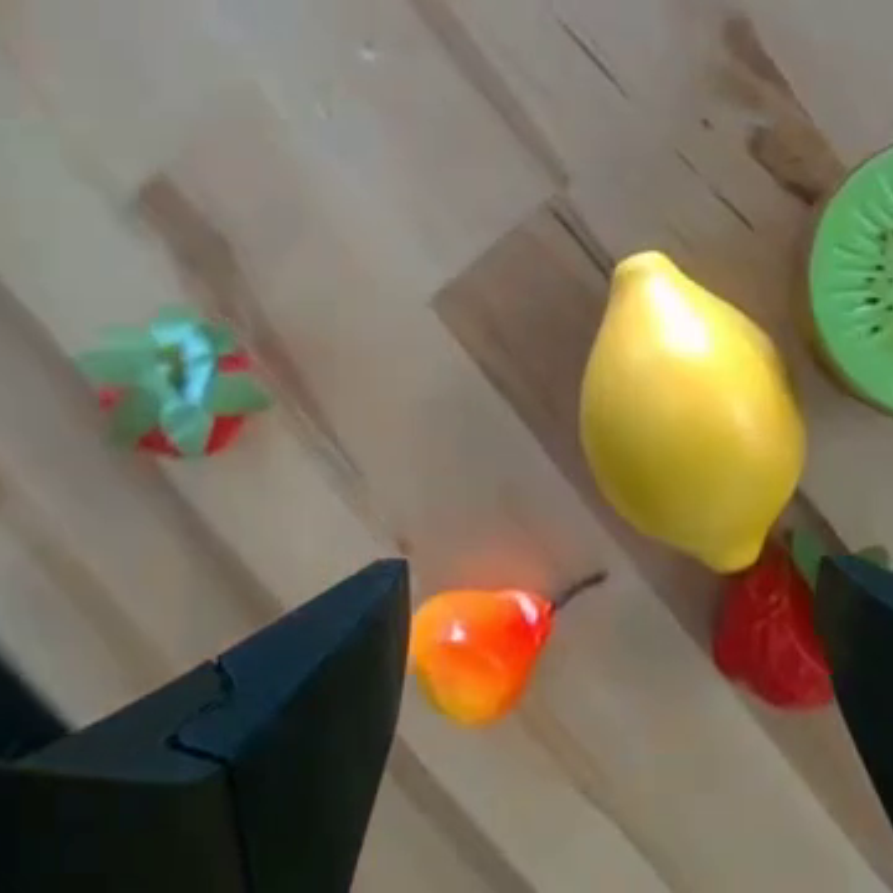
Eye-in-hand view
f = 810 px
Q1. In the picture, would the strawberry at pixel x=772, y=626 be moved right or left to get to the small orange pear? Answer in JSON.
A1. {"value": "left"}

Q2. For the yellow lemon to end up at the small orange pear, does it shift right or left? Answer in JSON.
A2. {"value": "left"}

Q3. which way vertically in the image should the gripper go to back away from the strawberry at pixel x=772, y=626, down or up? Answer in JSON.
A3. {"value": "up"}

Q4. Which vertical image direction gets the gripper lined up with the small orange pear? Answer in JSON.
A4. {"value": "down"}

Q5. On screen, must the strawberry at pixel x=772, y=626 move down or up to reach the yellow lemon? Answer in JSON.
A5. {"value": "up"}

